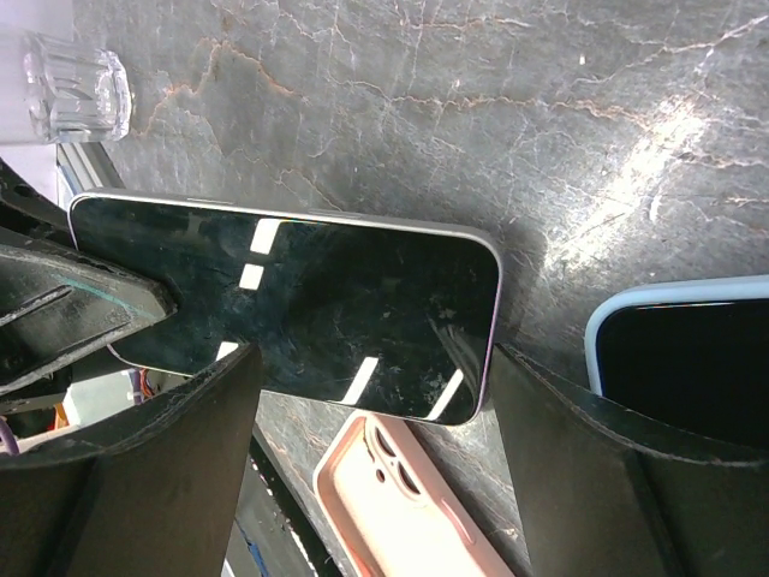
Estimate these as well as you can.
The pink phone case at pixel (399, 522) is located 9.3 centimetres from the end effector's fingertips.
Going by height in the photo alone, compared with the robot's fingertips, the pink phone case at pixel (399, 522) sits lower.
